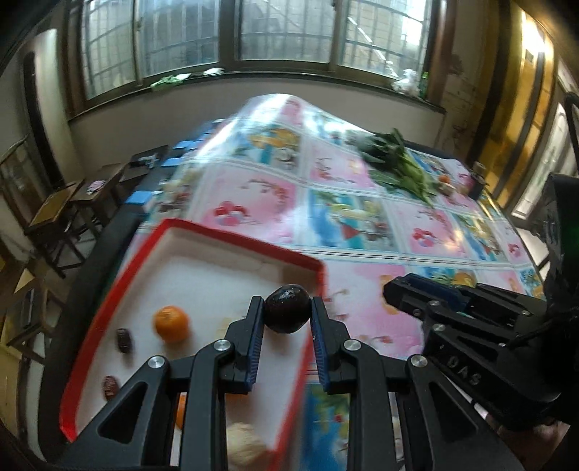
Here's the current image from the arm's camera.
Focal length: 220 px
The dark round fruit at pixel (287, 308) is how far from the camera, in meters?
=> 0.11
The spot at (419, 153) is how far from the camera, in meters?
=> 0.55
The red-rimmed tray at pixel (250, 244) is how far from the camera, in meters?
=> 0.24
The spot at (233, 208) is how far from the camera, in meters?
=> 0.30
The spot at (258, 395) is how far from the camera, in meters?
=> 0.16
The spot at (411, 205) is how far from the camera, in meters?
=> 0.36
